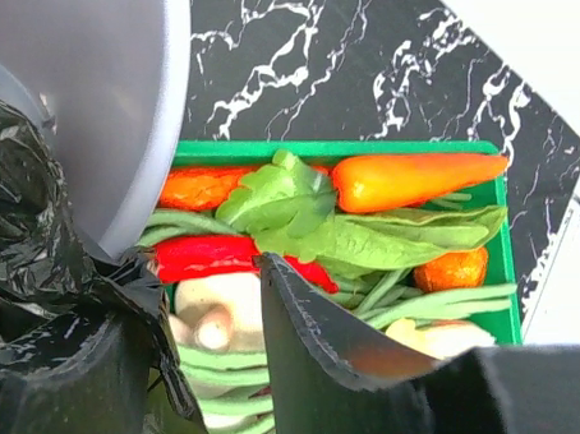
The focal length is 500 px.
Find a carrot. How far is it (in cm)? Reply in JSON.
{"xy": [373, 183], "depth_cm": 38.5}
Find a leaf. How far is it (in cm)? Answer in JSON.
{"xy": [285, 195], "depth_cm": 38.2}
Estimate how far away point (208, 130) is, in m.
0.43
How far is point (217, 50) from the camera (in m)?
0.44
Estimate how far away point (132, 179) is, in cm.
13.3
